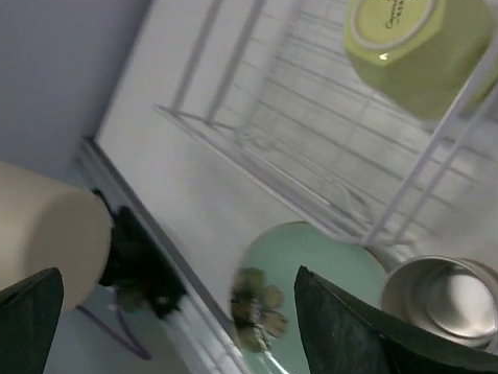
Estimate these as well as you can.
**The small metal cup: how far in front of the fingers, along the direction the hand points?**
approximately 9.2 cm

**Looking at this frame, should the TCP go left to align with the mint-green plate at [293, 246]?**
nope

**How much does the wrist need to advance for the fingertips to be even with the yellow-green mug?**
approximately 14.6 cm

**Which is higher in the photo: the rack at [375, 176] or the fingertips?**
the rack at [375, 176]

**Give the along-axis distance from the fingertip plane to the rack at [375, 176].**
approximately 20.9 cm

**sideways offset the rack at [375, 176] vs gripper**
18.1 cm to the right

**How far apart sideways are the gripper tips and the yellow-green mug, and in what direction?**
13.1 cm to the right

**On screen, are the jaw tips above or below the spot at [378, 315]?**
above

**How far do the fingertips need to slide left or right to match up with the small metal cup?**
21.7 cm to the right

